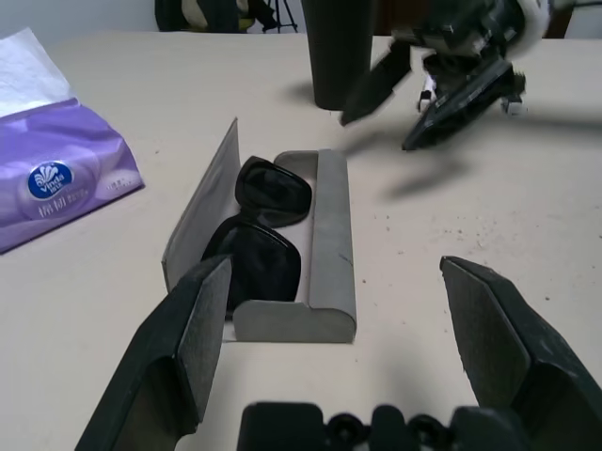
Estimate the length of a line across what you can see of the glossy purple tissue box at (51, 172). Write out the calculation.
Actual span ≈ 8.3 cm
Endpoints: (23, 112), (73, 218)
Span in pixels = sqrt((73 - 23)^2 + (218 - 112)^2) = 117 px
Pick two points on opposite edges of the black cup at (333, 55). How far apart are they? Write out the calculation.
Actual span ≈ 6.2 cm
Endpoints: (309, 55), (370, 55)
Span in pixels = 370 - 309 = 61 px
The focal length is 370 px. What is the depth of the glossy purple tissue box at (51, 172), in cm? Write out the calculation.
Distance = focal length * actual span / span in pixels = 370 * 8.3 / 117 = 26.2 cm
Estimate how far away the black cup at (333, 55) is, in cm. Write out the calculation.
Distance = focal length * actual span / span in pixels = 370 * 6.2 / 61 = 37.6 cm
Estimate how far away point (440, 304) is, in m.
0.184
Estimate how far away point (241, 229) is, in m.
0.211
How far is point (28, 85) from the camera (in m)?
0.260
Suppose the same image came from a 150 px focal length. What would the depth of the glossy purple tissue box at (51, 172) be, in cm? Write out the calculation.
Distance = focal length * actual span / span in pixels = 150 * 8.3 / 117 = 10.6 cm
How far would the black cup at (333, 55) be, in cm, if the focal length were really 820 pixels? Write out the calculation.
Distance = focal length * actual span / span in pixels = 820 * 6.2 / 61 = 83.3 cm
